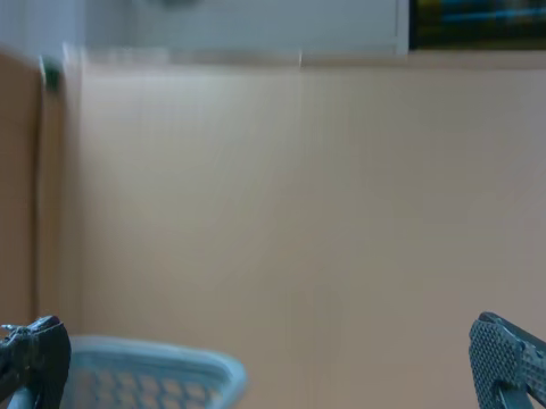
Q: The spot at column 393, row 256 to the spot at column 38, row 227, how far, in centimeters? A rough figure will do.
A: 71 centimeters
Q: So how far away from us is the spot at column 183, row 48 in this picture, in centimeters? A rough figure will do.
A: 261 centimeters
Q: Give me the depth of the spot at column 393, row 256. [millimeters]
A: 708 millimeters
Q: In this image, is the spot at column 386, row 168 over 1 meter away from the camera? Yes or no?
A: no
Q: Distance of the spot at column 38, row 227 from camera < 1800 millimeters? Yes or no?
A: yes
